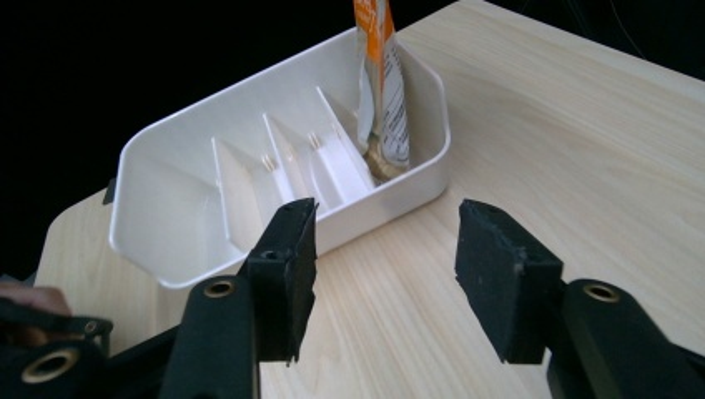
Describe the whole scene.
A white plastic container with several dividers sits on a light wood-grain table, with an orange and white packet standing in its right-hand end. The black jaws of a gripper reach in from the bottom of the view, and the background beyond the table is dark.
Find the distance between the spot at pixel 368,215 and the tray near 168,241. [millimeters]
approx. 156 mm
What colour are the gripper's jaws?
Black
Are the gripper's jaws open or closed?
Open
